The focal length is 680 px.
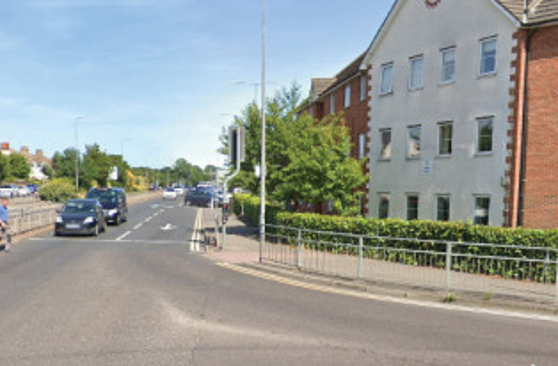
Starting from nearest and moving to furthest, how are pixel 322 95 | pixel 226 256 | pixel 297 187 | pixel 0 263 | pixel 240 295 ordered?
pixel 240 295
pixel 0 263
pixel 226 256
pixel 297 187
pixel 322 95

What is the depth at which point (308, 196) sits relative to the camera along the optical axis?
2694 centimetres

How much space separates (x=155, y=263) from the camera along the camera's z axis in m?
20.1

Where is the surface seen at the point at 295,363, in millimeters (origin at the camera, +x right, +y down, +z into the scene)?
(215, 2421, 8988)

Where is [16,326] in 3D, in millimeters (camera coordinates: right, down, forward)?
(-4332, 2353, 10669)

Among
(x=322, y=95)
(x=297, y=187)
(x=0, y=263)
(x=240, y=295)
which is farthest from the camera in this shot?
(x=322, y=95)

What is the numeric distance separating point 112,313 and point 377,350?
16.1ft

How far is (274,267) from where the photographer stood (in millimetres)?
20292

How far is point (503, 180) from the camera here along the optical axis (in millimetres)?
25661

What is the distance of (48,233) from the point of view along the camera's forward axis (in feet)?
103

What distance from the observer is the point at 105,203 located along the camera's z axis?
37.2 metres

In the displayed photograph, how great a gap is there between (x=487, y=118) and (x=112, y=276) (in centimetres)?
1604

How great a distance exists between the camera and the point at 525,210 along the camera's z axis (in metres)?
25.0

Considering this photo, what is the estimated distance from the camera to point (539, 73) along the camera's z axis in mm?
25227

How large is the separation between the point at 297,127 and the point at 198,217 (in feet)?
59.1

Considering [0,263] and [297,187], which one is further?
[297,187]

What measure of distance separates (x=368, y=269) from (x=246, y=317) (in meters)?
6.91

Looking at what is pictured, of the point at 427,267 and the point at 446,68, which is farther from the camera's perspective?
the point at 446,68

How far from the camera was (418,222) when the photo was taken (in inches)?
903

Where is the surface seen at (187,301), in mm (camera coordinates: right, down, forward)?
(-1900, 2446, 13764)

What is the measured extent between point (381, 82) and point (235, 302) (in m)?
20.6

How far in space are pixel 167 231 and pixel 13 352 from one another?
24355mm
